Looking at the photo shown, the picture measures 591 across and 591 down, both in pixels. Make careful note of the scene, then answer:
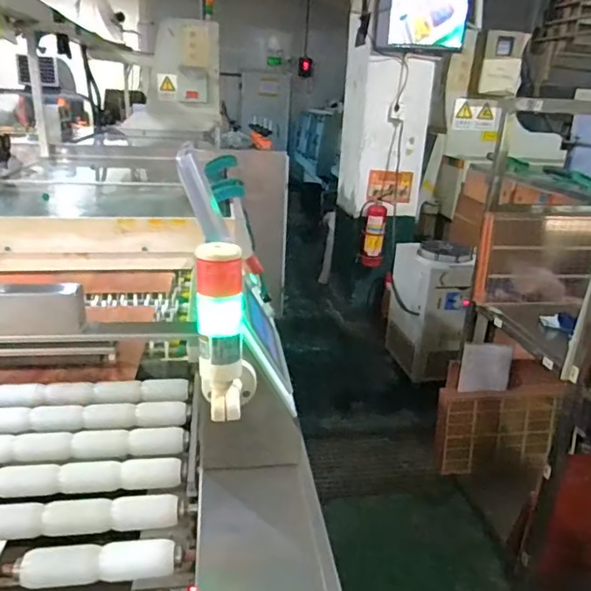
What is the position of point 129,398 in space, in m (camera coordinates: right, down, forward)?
(-0.320, 0.198, 1.005)

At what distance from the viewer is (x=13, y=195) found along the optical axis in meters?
2.353

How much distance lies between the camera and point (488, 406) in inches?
83.75

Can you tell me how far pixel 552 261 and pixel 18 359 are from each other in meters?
2.051

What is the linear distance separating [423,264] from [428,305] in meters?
0.227

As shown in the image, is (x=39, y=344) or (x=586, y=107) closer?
(x=39, y=344)

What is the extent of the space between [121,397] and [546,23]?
1.737 m

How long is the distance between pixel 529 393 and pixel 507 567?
649 millimetres

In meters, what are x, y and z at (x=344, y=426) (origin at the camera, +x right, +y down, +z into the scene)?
(0.223, 0.602, 2.399)

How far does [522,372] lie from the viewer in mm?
2172

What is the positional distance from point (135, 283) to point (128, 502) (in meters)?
0.935

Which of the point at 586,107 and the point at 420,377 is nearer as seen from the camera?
the point at 586,107

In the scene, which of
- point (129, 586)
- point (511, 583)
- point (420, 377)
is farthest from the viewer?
point (420, 377)

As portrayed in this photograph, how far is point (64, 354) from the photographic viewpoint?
1047 millimetres

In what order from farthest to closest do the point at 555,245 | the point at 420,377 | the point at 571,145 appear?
the point at 420,377, the point at 571,145, the point at 555,245

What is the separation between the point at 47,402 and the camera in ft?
3.160

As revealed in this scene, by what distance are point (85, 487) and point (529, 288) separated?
6.785 ft

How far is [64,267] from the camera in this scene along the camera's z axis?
1.668 m

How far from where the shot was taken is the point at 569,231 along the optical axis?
2.141 metres

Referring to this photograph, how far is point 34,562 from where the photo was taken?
63.8cm

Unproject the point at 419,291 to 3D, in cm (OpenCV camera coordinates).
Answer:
(66.5, -2.1, 280.2)

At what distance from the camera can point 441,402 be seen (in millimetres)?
2179

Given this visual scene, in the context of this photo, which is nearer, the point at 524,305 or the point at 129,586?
the point at 129,586
